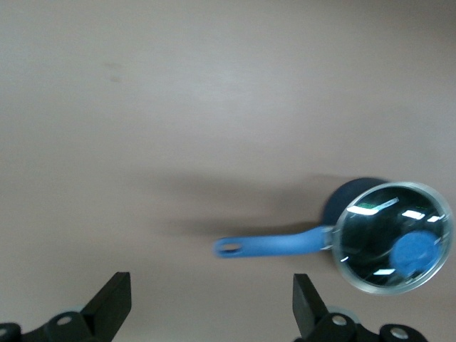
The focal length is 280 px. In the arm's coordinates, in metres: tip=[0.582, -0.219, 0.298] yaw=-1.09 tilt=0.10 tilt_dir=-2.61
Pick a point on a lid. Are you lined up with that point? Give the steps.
Lid: at (409, 238)
Going straight down, the gripper lands at: (223, 175)
Offset right in the picture: about 0.265 m
Offset up in the picture: about -0.075 m
Picture right, in the arm's axes = (cos(yaw), sin(yaw)) = (cos(-1.09), sin(-1.09)) = (0.462, -0.887)
Picture up, in the arm's axes = (-sin(yaw), cos(yaw)) = (0.887, 0.462)
Move = offset right * picture right + offset up * picture up = 0.265 * (0.462, -0.887) + (-0.075) * (0.887, 0.462) = (0.056, -0.270) m
Goal = tip + move = (0.582, -0.219) + (0.056, -0.270) = (0.638, -0.489) m
Distance to move = sqrt(0.056^2 + (-0.270)^2) = 0.276 m
Lined up (within 0.02 m)? 0.276 >= 0.02, so no
